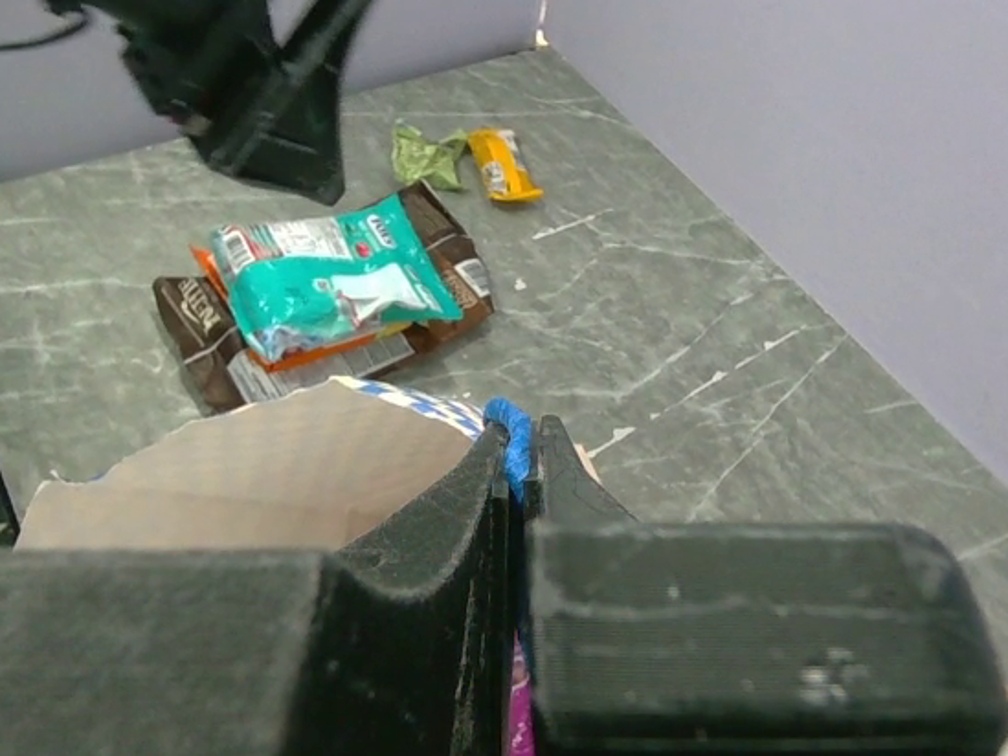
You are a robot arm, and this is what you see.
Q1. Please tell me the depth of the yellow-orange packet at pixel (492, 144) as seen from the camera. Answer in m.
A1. 0.769 m

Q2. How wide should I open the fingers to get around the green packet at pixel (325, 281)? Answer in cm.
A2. 16.0 cm

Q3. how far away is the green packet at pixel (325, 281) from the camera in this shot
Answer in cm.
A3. 55.3 cm

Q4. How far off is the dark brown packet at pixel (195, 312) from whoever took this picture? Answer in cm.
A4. 57.4 cm

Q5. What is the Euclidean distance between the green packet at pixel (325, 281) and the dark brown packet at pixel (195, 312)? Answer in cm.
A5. 11.6 cm

